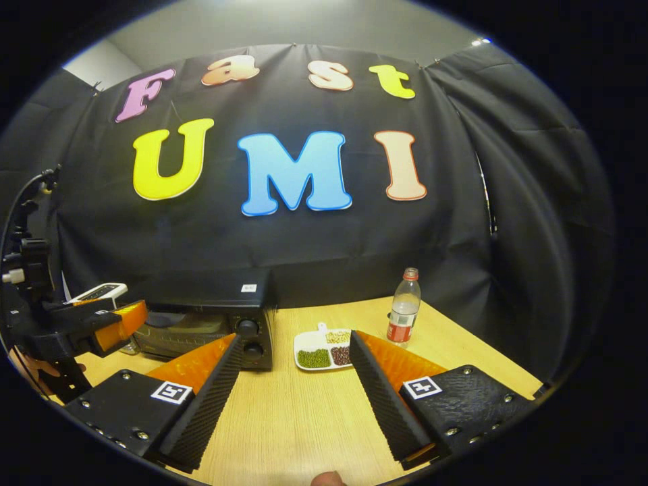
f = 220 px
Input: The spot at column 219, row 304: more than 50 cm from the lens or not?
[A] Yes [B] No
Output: B
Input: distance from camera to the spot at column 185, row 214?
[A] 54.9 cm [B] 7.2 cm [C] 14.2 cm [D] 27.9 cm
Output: A
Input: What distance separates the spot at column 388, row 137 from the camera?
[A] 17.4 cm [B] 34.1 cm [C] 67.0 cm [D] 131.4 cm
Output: C
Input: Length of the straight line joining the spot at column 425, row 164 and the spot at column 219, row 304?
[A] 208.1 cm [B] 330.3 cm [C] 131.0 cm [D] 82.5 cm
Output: D
